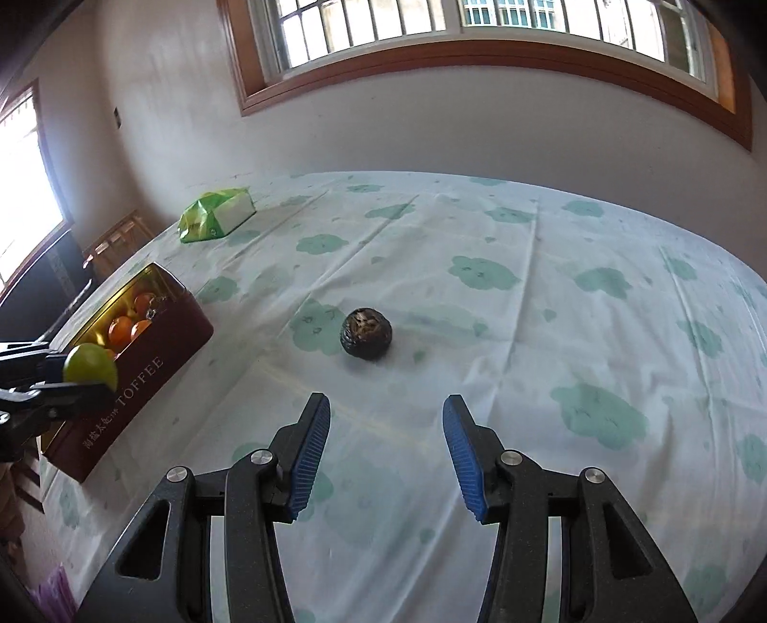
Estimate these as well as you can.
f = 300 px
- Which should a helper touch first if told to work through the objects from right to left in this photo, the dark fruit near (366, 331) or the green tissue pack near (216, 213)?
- The dark fruit
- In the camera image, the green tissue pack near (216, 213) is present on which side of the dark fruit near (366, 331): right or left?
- Left
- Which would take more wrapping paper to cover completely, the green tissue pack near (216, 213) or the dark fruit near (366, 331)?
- The green tissue pack
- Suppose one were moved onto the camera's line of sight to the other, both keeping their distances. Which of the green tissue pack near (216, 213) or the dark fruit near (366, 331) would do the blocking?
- The dark fruit
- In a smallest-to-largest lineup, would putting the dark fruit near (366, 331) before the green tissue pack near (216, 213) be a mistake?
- No
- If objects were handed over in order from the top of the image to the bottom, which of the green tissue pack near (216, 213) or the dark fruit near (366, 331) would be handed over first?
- The green tissue pack
